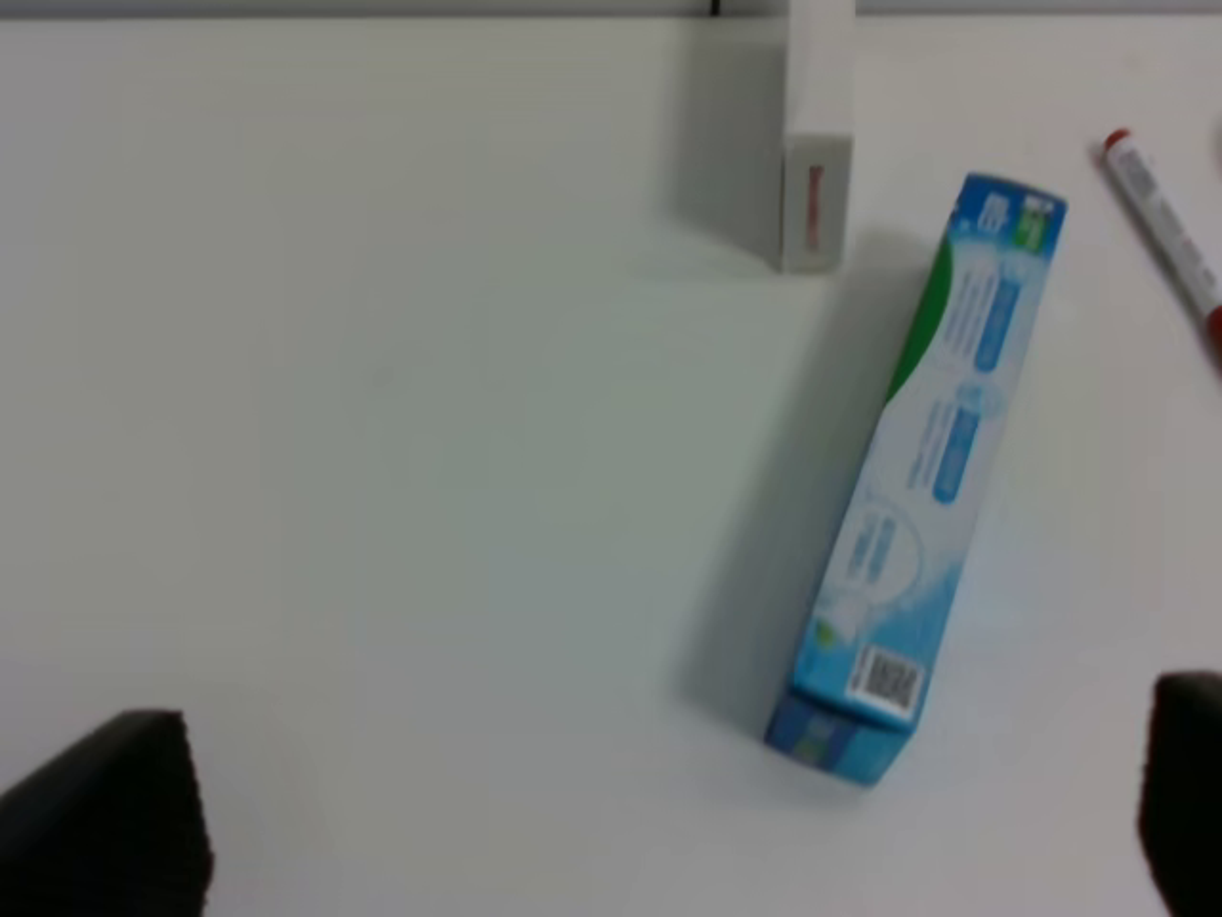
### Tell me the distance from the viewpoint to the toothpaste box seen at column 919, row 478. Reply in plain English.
The toothpaste box seen at column 919, row 478 lies at roughly 39.2 centimetres from the camera.

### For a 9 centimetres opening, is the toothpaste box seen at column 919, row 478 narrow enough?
Yes

